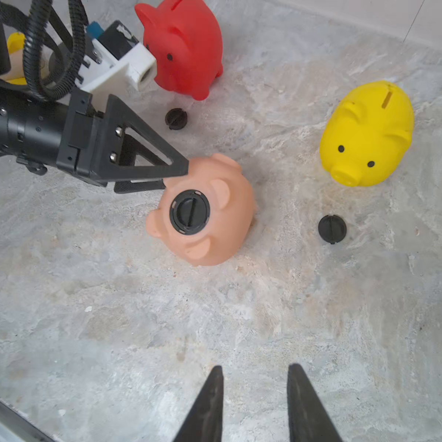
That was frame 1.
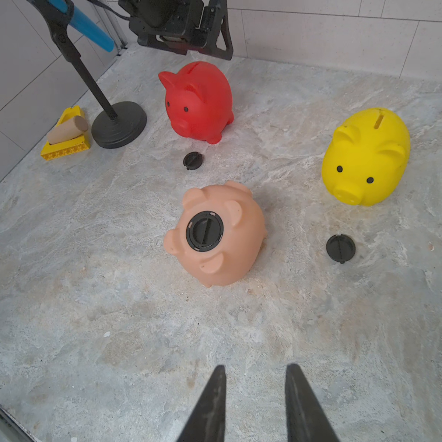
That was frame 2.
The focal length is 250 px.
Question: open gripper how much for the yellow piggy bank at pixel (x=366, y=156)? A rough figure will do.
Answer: 91 mm.

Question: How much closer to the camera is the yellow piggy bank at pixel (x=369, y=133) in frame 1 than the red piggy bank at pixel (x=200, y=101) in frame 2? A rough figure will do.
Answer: 121 mm.

